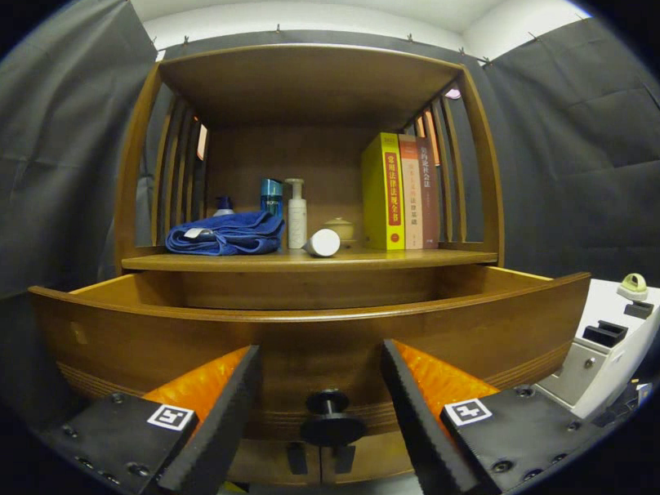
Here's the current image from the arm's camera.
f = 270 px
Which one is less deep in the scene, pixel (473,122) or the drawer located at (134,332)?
The drawer located at (134,332).

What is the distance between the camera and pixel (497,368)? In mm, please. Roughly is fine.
Around 164 millimeters.

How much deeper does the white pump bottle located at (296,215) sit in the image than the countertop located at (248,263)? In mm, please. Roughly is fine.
Around 332 millimeters.

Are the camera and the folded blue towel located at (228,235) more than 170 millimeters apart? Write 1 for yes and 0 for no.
1

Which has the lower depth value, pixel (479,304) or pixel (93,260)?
Pixel (479,304).

